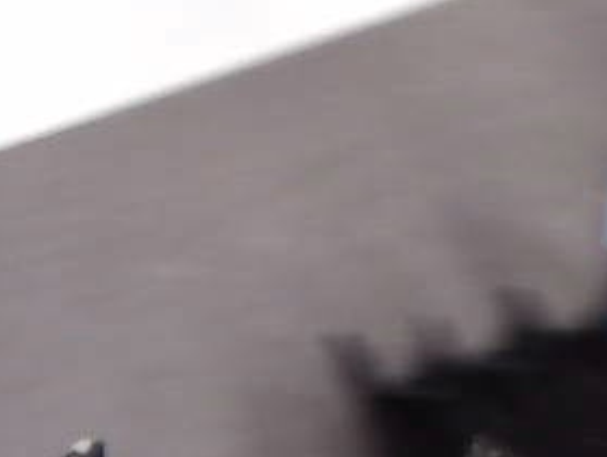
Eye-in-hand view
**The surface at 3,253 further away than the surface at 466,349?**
Yes

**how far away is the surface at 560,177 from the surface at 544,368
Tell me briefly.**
17.7 cm

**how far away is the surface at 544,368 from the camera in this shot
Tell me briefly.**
Around 56.2 cm.

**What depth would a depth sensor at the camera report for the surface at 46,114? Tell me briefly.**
Depth: 83.2 cm.

